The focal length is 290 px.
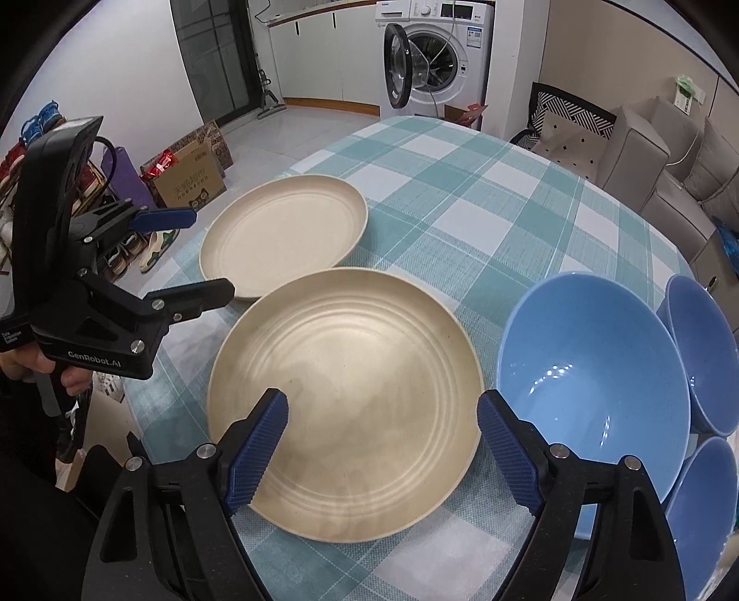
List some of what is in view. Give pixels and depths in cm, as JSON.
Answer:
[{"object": "large bowl", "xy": [591, 379], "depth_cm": 18.5}]

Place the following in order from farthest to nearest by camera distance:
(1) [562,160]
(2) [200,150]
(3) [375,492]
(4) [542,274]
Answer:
(1) [562,160], (2) [200,150], (4) [542,274], (3) [375,492]

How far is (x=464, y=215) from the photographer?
314 mm

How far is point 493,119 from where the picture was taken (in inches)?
41.51

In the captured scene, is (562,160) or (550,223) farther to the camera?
(562,160)

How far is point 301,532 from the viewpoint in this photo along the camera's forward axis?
135mm

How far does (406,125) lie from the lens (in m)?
0.465

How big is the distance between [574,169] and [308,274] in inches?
69.93

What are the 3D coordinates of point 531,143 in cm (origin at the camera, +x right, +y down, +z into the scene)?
(91.6, -109.0, 132.2)

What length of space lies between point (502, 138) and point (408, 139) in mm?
1064

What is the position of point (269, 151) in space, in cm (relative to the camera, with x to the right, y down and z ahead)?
(-67.4, -99.1, 136.3)

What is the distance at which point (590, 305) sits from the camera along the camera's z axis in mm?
165

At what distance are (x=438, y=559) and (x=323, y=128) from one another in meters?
1.975

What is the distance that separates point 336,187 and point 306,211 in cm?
4.6

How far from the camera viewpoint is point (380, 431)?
0.191 m

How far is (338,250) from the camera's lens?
0.281 m

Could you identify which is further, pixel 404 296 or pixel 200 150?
pixel 200 150

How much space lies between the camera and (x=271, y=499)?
0.155 meters
